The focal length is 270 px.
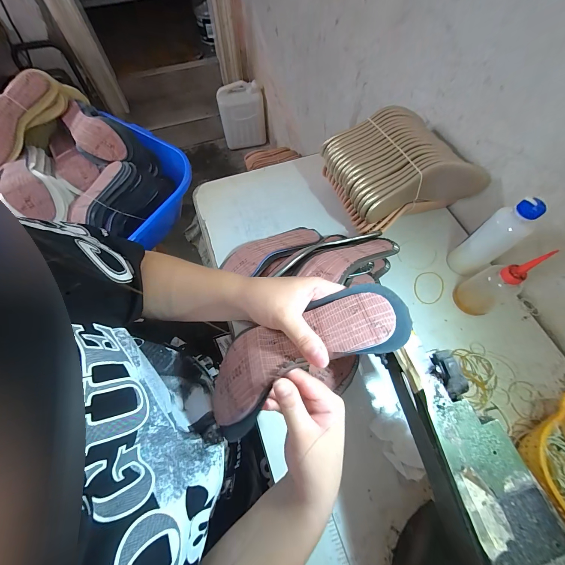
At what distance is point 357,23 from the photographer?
667 millimetres

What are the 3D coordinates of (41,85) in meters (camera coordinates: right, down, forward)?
(-0.568, -0.465, 0.633)

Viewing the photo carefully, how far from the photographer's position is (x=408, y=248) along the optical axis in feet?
1.777

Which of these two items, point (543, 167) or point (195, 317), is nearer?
point (195, 317)

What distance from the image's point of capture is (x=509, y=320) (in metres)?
0.477

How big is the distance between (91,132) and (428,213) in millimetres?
790

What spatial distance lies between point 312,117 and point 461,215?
2.647 ft

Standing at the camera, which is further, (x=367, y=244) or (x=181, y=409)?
(x=367, y=244)

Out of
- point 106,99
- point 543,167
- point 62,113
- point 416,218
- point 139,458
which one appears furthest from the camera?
point 106,99

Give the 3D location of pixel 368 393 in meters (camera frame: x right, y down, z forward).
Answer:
(0.137, 0.178, 0.430)

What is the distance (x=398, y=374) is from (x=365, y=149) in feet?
1.269

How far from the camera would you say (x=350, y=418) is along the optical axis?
0.424 m

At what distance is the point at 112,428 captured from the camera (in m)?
0.217

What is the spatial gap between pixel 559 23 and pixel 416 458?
596mm

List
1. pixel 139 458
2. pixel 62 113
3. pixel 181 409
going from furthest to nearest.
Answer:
pixel 62 113 > pixel 181 409 > pixel 139 458

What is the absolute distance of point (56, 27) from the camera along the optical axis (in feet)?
4.237

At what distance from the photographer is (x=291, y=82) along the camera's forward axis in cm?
129.4

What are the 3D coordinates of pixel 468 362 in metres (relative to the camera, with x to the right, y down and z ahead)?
(0.307, 0.132, 0.444)

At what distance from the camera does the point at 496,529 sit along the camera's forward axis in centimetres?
22.0

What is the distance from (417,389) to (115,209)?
2.308ft

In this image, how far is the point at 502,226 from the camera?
0.415 m

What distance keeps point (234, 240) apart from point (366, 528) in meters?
0.514

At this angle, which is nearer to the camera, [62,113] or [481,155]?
[481,155]
